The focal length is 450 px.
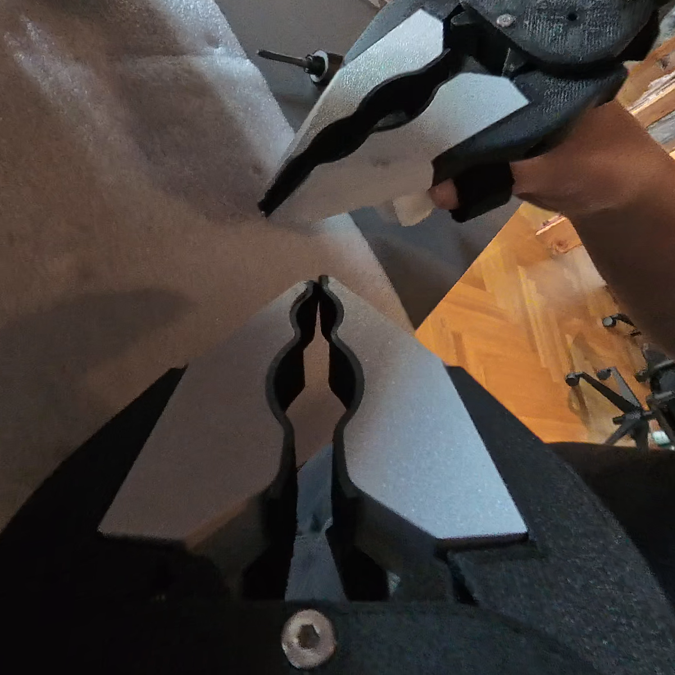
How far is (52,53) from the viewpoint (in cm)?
15.7

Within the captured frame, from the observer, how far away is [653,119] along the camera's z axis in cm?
391.8

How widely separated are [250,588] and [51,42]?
201mm

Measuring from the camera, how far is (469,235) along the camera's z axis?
289 mm

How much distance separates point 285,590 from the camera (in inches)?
5.80

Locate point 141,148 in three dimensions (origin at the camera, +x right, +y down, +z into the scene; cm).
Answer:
(-7.4, -7.2, 16.6)

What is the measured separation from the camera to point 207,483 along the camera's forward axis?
0.07m

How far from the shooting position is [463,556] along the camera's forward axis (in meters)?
0.06

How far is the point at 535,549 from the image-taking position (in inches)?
2.55

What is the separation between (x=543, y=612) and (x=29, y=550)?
6.9 centimetres

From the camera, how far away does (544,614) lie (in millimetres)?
58

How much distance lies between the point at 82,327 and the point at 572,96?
0.18m

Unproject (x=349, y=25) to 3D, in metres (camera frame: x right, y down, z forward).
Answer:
(0.007, -0.209, 0.296)

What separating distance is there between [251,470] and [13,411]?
0.08 metres

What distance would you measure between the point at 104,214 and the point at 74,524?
0.12 metres

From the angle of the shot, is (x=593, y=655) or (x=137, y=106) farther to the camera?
(x=137, y=106)

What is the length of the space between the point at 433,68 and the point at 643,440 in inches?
109.34

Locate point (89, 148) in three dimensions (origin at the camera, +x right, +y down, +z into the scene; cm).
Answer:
(-8.8, -6.7, 15.4)

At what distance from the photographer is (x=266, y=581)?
0.14 m
